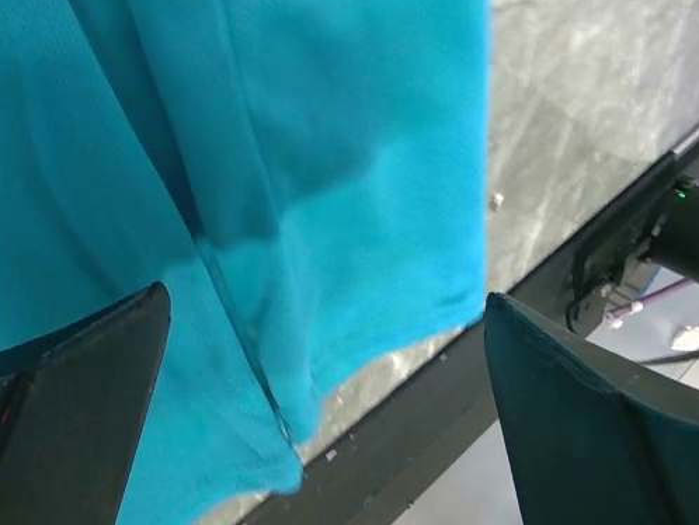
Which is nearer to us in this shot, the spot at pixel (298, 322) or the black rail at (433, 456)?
the spot at pixel (298, 322)

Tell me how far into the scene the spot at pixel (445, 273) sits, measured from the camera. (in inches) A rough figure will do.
9 in

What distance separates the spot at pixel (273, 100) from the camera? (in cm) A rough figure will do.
15 cm

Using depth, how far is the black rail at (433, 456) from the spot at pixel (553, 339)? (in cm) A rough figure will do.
27 cm

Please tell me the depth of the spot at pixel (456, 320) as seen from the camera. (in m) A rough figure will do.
0.25 m

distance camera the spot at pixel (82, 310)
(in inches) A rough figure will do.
6 in

